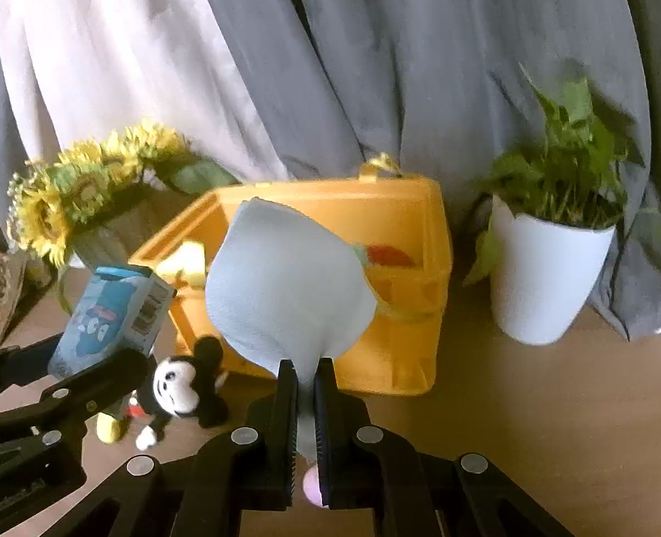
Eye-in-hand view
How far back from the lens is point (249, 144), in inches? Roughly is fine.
18 inches
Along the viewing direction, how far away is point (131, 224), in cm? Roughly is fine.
37 centimetres
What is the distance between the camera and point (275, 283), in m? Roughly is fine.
0.10 metres
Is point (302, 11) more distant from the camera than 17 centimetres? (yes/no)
Yes
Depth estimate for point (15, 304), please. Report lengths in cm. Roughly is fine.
45 centimetres
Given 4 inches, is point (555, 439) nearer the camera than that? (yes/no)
No
